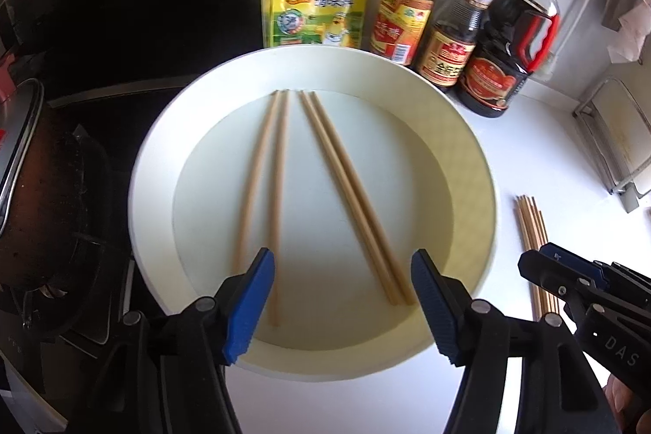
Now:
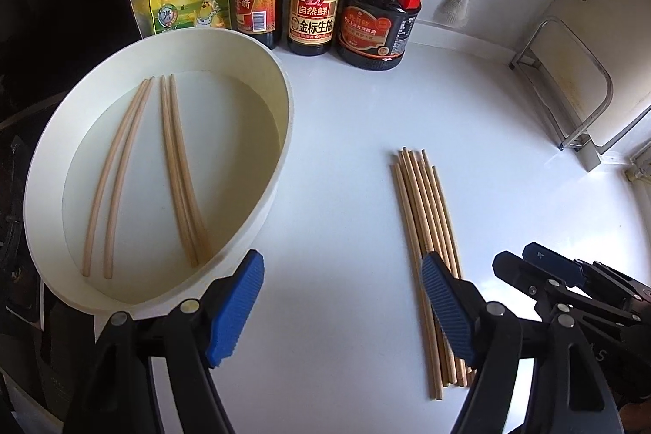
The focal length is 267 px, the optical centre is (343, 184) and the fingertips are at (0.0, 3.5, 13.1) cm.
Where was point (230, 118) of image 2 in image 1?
[396, 153]
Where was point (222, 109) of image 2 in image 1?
[385, 143]
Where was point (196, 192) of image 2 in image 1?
[382, 225]
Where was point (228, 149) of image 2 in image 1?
[403, 185]
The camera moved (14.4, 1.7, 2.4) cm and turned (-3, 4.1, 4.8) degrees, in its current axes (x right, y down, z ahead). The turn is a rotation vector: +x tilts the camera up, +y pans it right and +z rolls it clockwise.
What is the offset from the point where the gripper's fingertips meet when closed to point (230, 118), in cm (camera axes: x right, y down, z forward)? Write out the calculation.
Same point in image 1: (396, 153)
Lens distortion: too large to triangulate
Depth by eye ≈ 24.4 cm
Right of the camera ≈ -11.3 cm
Down from the camera ≈ -6.6 cm
From the fingertips = (right, down, depth) - fingertips = (-11.3, -6.6, 24.4) - (0.0, 3.5, 13.1) = (-11.3, -10.1, 11.3) cm
Would the fingertips close on that exact spot? no
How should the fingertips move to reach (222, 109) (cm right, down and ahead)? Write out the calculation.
Same point in image 1: (385, 143)
Lens distortion: too large to triangulate
Depth by eye ≈ 24.7 cm
Right of the camera ≈ -12.5 cm
Down from the camera ≈ -7.7 cm
From the fingertips = (right, down, depth) - fingertips = (-12.5, -7.7, 24.7) - (0.0, 3.5, 13.1) = (-12.5, -11.2, 11.6) cm
Would the fingertips close on that exact spot? no
